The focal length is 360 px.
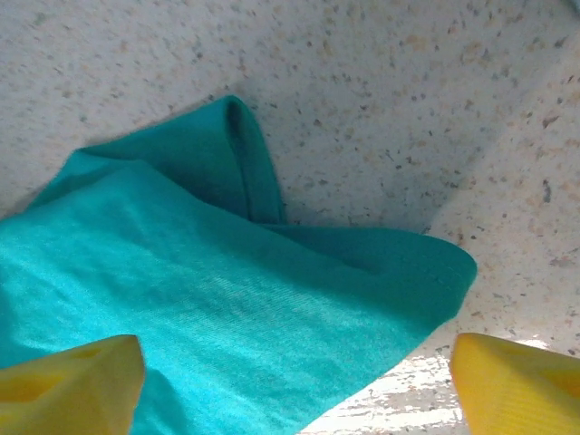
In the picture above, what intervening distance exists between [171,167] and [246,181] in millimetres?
34

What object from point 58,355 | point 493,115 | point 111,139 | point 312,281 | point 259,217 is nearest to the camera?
point 58,355

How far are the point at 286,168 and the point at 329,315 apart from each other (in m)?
0.072

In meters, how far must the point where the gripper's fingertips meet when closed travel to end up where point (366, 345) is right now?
0.021

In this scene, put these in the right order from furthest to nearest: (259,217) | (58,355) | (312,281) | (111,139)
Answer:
(111,139)
(259,217)
(312,281)
(58,355)

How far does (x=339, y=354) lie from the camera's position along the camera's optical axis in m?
0.104

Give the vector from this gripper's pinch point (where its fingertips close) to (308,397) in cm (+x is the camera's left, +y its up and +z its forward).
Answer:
(-0.4, -2.3, 2.2)

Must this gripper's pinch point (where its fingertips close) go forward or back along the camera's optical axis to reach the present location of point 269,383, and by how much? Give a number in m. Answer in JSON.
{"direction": "forward", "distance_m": 0.026}

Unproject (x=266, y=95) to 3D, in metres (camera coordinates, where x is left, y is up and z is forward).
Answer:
(0.010, 0.054, 0.152)

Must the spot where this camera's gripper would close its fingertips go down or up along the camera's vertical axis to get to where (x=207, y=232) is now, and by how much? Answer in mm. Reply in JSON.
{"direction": "up", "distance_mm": 31}

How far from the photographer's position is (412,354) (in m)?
0.140

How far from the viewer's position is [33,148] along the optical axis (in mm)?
197

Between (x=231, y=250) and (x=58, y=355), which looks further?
(x=231, y=250)

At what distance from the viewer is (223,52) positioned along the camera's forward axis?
0.515ft

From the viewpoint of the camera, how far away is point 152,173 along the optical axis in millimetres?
134

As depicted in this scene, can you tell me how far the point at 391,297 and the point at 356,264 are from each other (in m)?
0.018

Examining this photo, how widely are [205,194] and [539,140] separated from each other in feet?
0.418

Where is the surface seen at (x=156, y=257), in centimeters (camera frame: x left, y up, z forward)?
(4.6, -1.2, 12.0)

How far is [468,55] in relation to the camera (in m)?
0.127

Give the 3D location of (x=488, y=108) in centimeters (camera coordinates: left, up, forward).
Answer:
(-7.1, 4.1, 12.6)

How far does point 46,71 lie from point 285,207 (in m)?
0.155

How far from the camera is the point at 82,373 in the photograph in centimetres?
7.0

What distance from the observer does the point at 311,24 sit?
0.472 ft

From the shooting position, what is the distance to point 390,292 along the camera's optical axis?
100mm

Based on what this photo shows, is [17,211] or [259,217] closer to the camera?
[259,217]

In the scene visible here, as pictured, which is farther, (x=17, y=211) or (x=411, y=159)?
(x=17, y=211)

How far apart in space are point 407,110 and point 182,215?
0.301ft
